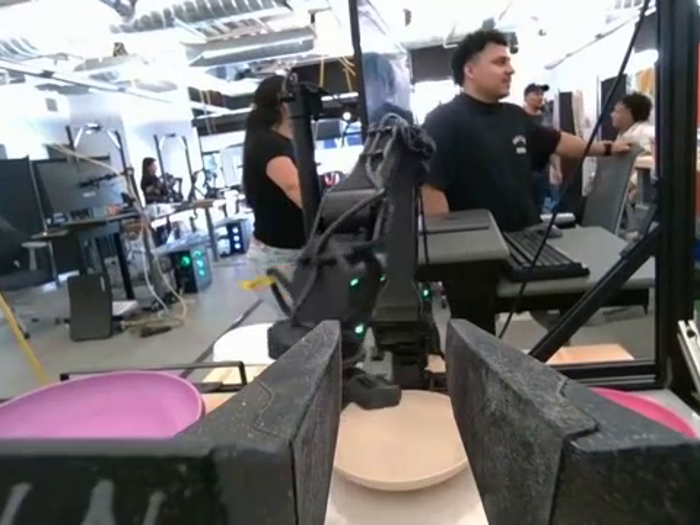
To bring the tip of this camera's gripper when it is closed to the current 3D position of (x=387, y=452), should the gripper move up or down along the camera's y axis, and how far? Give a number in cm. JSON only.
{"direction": "down", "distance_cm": 20.9}

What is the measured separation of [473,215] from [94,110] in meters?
4.460

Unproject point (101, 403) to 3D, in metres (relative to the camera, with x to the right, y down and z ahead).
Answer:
(-0.221, 0.125, 0.416)

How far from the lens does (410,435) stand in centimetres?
59.2

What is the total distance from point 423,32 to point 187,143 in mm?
2478

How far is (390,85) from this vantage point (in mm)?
1018

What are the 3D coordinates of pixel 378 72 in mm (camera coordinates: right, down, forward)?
(56, -375, 931)

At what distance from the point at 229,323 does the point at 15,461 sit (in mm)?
3623

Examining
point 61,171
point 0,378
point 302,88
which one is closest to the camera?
point 302,88

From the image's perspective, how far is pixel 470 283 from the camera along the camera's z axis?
3.167 feet

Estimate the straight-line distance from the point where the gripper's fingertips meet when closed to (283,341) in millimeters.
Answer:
369

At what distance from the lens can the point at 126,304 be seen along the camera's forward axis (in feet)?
12.179

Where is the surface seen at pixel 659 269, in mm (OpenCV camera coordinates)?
(408, 9, 615)

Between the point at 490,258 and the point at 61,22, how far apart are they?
4.111 meters

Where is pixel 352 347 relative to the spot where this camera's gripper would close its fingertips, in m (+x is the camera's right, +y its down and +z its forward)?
(-0.009, 0.071, 0.395)

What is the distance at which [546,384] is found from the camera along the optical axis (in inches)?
2.84

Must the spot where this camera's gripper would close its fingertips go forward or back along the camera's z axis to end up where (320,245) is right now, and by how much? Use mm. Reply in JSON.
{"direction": "forward", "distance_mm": 340}

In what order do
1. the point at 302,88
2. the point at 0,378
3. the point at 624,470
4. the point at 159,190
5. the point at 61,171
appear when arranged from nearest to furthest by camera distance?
the point at 624,470 → the point at 302,88 → the point at 0,378 → the point at 61,171 → the point at 159,190

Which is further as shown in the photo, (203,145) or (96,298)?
(203,145)

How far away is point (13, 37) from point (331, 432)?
15.499 ft

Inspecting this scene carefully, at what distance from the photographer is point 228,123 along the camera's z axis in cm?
465.0

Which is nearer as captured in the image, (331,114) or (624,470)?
(624,470)

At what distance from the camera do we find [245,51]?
4.467 meters

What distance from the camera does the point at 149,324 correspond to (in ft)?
11.651

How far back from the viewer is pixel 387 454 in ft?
1.844

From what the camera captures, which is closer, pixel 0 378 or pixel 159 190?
pixel 0 378

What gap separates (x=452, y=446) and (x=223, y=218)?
4.591m
